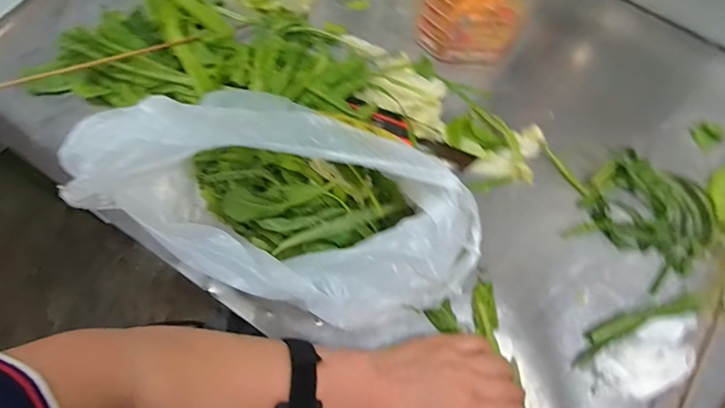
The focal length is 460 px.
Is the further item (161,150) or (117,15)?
(117,15)

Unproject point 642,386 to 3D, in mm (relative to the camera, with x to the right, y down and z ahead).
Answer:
(260, 169, 423)

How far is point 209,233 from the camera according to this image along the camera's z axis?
364mm

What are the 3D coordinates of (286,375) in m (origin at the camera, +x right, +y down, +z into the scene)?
(-0.056, 0.127, 0.337)

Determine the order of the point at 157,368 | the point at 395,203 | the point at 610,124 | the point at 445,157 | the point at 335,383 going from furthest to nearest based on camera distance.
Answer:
1. the point at 610,124
2. the point at 445,157
3. the point at 395,203
4. the point at 335,383
5. the point at 157,368

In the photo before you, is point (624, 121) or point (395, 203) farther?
point (624, 121)

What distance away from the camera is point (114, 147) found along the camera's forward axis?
285 mm

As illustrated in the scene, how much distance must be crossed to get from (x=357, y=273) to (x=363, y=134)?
0.113 m

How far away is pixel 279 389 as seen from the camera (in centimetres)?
33.3

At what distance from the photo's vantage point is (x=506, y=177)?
50.3 cm

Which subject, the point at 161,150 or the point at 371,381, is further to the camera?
the point at 371,381

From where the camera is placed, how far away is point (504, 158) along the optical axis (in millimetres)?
503

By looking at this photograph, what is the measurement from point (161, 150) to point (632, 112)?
1.031 m

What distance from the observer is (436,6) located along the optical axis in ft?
1.750

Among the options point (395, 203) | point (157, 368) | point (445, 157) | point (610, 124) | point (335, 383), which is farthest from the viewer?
point (610, 124)

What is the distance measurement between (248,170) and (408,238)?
0.557 feet

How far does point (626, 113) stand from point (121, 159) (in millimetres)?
1047

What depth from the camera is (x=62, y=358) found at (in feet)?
0.873

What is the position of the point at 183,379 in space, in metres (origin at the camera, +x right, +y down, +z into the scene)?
(-0.117, 0.115, 0.299)

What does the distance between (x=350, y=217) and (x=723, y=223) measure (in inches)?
15.81

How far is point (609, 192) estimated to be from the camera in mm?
502

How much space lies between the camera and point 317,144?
0.337 m

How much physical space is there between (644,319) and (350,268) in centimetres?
30.0
